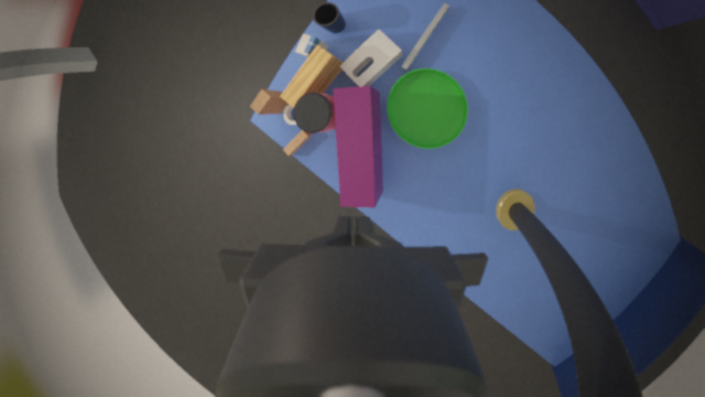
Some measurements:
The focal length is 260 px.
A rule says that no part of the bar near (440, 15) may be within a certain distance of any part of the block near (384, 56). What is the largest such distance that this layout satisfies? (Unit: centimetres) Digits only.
1.4

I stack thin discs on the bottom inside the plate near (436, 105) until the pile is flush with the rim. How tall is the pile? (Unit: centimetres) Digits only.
1.5

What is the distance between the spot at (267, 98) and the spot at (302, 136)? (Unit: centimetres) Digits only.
11.4

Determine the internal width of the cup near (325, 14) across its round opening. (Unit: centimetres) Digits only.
4.7

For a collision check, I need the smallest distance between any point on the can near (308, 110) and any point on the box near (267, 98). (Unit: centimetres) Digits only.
6.3

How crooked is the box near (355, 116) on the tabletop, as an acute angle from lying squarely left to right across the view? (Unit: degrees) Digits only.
87

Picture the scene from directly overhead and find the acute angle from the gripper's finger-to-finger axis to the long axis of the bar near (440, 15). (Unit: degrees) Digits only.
59

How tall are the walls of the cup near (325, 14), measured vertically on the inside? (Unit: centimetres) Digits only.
6.2

